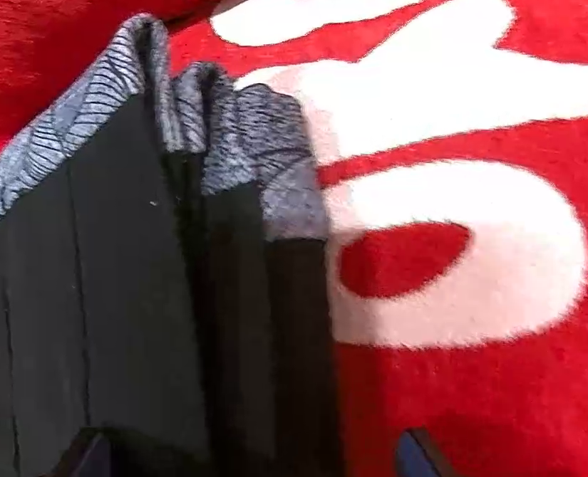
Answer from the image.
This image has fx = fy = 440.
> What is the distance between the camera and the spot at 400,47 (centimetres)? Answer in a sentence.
The depth of the spot at 400,47 is 16.2 centimetres.
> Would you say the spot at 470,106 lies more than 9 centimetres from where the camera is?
Yes.
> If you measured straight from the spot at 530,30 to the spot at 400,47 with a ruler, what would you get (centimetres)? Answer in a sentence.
Between the spot at 530,30 and the spot at 400,47, the distance is 5.4 centimetres.
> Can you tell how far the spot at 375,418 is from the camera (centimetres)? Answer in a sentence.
Looking through the camera, the spot at 375,418 is about 14.2 centimetres away.
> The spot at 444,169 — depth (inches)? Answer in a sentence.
The spot at 444,169 has a depth from the camera of 5.8 inches.
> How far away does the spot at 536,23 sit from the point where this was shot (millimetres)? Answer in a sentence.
Measured from the camera, the spot at 536,23 is 136 millimetres away.
